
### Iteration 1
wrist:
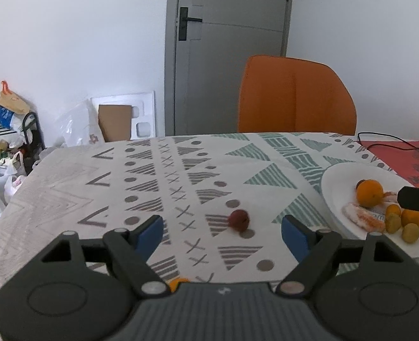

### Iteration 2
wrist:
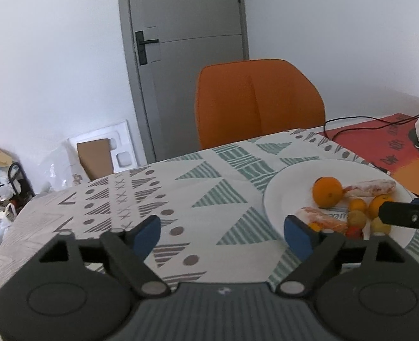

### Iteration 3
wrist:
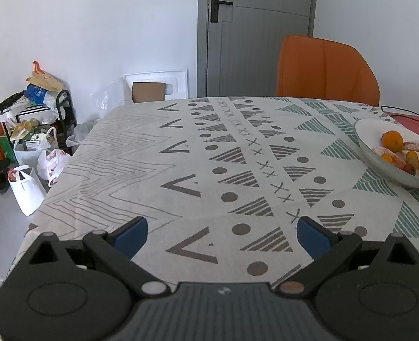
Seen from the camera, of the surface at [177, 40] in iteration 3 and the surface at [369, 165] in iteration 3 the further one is the surface at [177, 40] in iteration 3.
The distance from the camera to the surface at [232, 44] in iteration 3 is 151 cm.
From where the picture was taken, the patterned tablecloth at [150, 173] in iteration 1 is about 36 cm away.
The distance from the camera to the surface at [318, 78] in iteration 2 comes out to 103 cm.
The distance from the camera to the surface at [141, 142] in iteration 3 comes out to 36 cm.
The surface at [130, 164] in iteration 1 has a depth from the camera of 37 cm.
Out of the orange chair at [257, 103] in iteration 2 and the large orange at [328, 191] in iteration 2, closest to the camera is the large orange.
